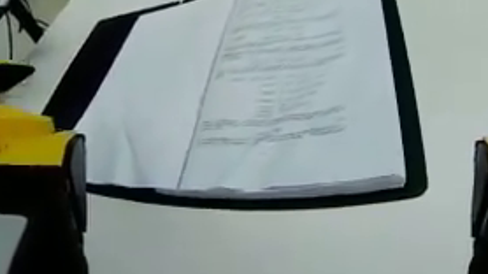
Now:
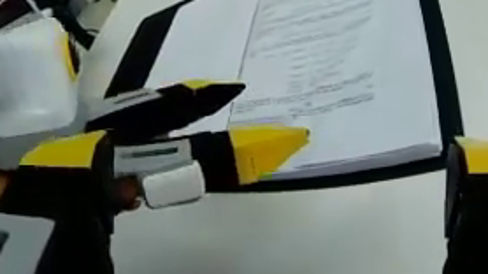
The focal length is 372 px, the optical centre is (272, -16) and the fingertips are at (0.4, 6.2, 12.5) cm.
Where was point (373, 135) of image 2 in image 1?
[340, 164]
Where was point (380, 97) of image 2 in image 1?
[348, 130]
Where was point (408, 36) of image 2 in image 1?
[376, 76]
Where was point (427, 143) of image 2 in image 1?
[392, 175]
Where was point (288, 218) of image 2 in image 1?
[257, 236]
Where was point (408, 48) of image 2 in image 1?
[376, 88]
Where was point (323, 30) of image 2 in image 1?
[294, 61]
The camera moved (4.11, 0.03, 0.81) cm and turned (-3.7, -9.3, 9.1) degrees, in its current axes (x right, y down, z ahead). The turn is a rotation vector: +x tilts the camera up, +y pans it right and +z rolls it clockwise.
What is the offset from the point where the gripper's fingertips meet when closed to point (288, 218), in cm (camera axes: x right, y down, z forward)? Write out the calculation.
In image 1: (257, 236)
Lens distortion: noticeable, but triangulation still works here
With the camera's turn undone = (257, 236) rotated by (3.7, 9.3, -9.1) degrees = (354, 200)
Disparity in x = 354 - 288 = 66 px
Pixels from centre = 354 - 272 = 82 px
Depth = (focal length · move right - pixels from centre · move ahead) / disparity = (372 · 4.11 - 82 · 0.81) / 66 = (1528.92 - 66.42) / 66 = 1462.5 / 66 = 22.2 cm
Right of the camera ≈ 1.1 cm
Down from the camera ≈ 16.3 cm
From the fingertips = (right, down, depth) - fingertips = (1.1, 16.3, 22.2) - (0.4, 6.2, 12.5) = (0.7, 10.1, 9.7) cm
Between the fingers? no
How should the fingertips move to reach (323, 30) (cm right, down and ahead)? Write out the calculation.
In image 1: (294, 61)
Lens distortion: small
With the camera's turn undone = (294, 61) rotated by (3.7, 9.3, -9.1) degrees = (365, 29)
Disparity in x = 365 - 323 = 42 px
Pixels from centre = 365 - 272 = 93 px
Depth = (focal length · move right - pixels from centre · move ahead) / disparity = (372 · 4.11 - 93 · 0.81) / 42 = (1528.92 - 75.33) / 42 = 1453.59 / 42 = 34.6 cm
Right of the camera = (x - centre x) · depth / focal length = (323 - 272) · 34.6 / 372 = 4.7 cm
Down from the camera = (y - centre y) · depth / focal length = (30 - (-16)) · 34.6 / 372 = 4.3 cm
From the fingertips = (right, down, depth) - fingertips = (4.7, 4.3, 34.6) - (0.4, 6.2, 12.5) = (4.3, -1.9, 22.1) cm
Between the fingers? no
